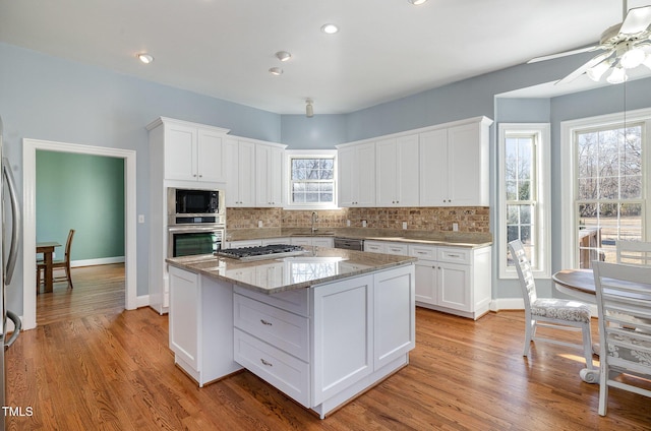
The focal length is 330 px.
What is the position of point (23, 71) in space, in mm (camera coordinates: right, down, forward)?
(-3261, -1556, 3521)

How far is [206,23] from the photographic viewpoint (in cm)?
300

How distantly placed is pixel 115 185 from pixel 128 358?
6309mm

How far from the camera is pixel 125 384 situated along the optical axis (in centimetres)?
239

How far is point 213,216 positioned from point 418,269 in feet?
9.24

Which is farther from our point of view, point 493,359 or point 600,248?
point 600,248

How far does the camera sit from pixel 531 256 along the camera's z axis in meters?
4.24

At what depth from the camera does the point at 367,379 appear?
2.31 meters

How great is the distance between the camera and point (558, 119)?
405 centimetres

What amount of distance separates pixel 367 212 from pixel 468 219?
1703mm

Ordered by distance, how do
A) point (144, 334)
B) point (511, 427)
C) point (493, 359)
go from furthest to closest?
point (144, 334)
point (493, 359)
point (511, 427)

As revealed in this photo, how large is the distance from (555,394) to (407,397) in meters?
1.03

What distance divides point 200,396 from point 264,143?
12.9ft

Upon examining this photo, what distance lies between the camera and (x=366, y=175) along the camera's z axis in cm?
520

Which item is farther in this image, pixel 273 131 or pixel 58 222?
pixel 58 222

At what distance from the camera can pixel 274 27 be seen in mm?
3064

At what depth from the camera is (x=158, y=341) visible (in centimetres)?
320

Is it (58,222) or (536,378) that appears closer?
(536,378)

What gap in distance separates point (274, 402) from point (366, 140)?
3.95 metres

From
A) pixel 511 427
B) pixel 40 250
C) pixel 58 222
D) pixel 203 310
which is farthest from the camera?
pixel 58 222

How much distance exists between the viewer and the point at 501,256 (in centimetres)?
414

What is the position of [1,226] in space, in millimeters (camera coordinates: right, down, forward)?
(-1353, 45, 1360)

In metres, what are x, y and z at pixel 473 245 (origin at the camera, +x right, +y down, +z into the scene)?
(1.72, 0.35, 3.78)
